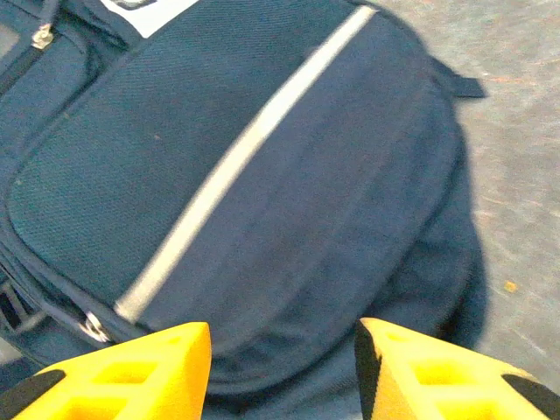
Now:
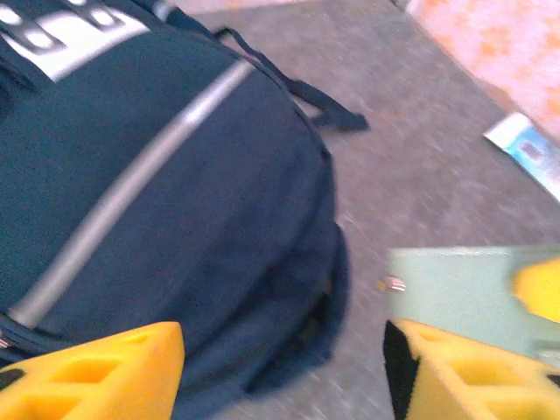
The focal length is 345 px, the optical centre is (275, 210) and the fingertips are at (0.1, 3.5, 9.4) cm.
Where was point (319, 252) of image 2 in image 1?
[456, 243]
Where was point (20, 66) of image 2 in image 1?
[112, 23]
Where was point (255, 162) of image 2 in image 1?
[381, 132]
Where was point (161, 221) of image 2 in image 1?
[272, 207]
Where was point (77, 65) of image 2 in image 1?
[168, 18]
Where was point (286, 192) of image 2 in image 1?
[419, 169]
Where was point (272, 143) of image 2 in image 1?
[400, 107]
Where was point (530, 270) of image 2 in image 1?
out of view
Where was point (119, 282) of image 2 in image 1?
[228, 275]
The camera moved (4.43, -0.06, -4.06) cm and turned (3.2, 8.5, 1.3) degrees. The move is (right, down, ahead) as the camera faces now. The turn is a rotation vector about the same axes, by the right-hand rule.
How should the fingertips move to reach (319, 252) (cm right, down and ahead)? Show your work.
Same point in image 1: (456, 243)
Lens distortion: small
With the camera's turn undone = (456, 243) rotated by (-3.2, -8.5, -1.3) degrees = (397, 257)
Disparity in x = 397 - 319 = 78 px
Pixels from centre = 397 - 275 = 122 px
Depth = (focal length * move right - pixels from centre * move ahead) / disparity = (345 * 4.43 - 122 * (-4.06)) / 78 = (1528.35 - (-495.32)) / 78 = 2023.67 / 78 = 25.9 cm
Right of the camera = (x - centre x) * depth / focal length = (319 - 275) * 25.9 / 345 = 3.3 cm
Down from the camera = (y - centre y) * depth / focal length = (252 - 210) * 25.9 / 345 = 3.2 cm
Offset = (right, down, depth) - fingertips = (3.3, 3.2, 25.9) - (0.1, 3.5, 9.4) = (3.2, -0.3, 16.5) cm
Between the fingers? no
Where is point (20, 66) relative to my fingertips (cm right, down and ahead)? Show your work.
Same point in image 1: (112, 23)
Lens distortion: small
With the camera's turn undone = (112, 23) rotated by (-3.2, -8.5, -1.3) degrees = (46, 37)
Disparity in y = 37 - 66 = -29 px
Pixels from centre = 37 - 210 = -173 px
Depth = (focal length * move down - pixels from centre * move ahead) / disparity = (345 * (-0.06) - (-173) * (-4.06)) / (-29) = (-20.7 - 702.38) / (-29) = -723.08 / (-29) = 24.9 cm
Right of the camera: about -18.6 cm
Down from the camera: about -10.6 cm
Offset = (right, down, depth) - fingertips = (-18.6, -10.6, 24.9) - (0.1, 3.5, 9.4) = (-18.7, -14.1, 15.5) cm
Between the fingers? no
